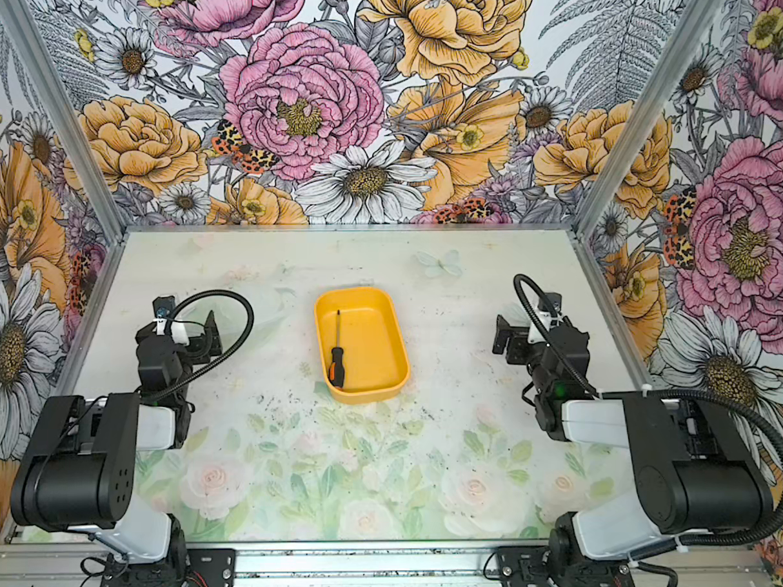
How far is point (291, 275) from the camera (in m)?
1.151
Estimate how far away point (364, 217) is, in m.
1.271
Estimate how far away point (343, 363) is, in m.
0.984
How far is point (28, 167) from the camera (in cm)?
92.3
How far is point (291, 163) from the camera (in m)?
1.130
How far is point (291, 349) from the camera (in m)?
1.015
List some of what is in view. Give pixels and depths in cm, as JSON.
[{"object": "black orange handled screwdriver", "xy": [336, 377], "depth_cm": 95.8}, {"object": "yellow plastic bin", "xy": [364, 322], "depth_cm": 105.6}]
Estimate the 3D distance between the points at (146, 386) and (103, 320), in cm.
41.2
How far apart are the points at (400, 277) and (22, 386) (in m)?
0.794
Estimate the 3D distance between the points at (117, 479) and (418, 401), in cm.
60.5
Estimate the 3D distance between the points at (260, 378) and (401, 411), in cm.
28.2
